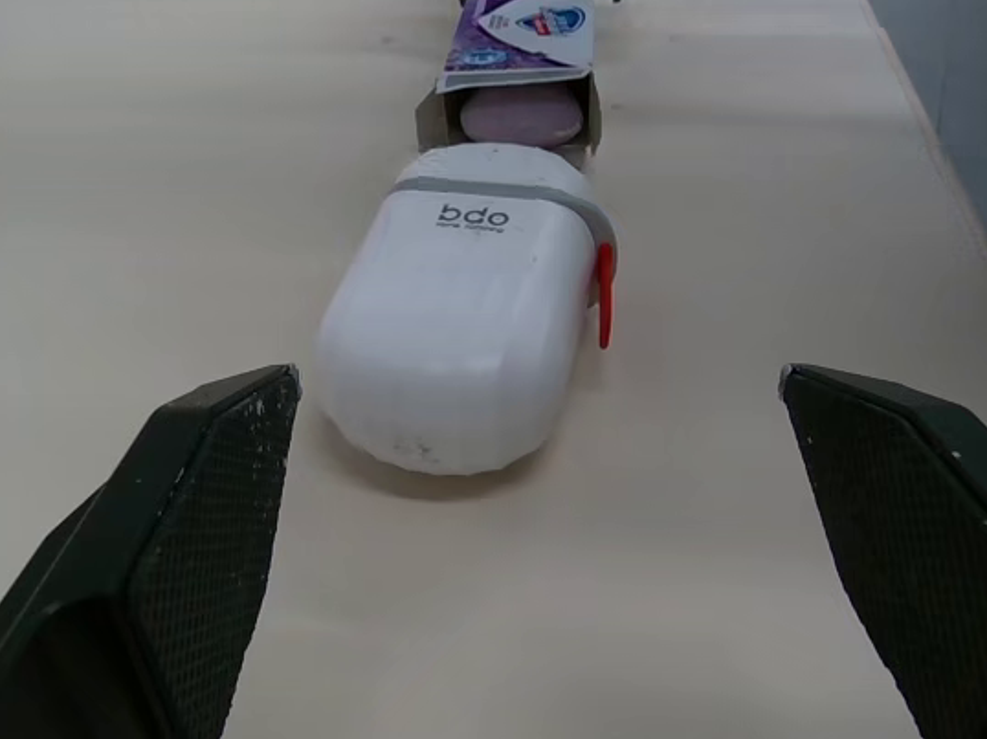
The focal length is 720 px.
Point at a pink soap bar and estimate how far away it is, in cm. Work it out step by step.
Position in the image: (518, 116)
Edges: (461, 123), (581, 114)
Apparent span = √((581 − 461)² + (123 − 114)²) = 120 px
Real span ≈ 4.7 cm
Distance = focal length × real span / apparent span = 720 × 4.7 / 120 = 28.2 cm
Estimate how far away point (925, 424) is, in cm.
7.3
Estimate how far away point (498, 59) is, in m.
0.273
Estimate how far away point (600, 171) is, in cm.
28.6
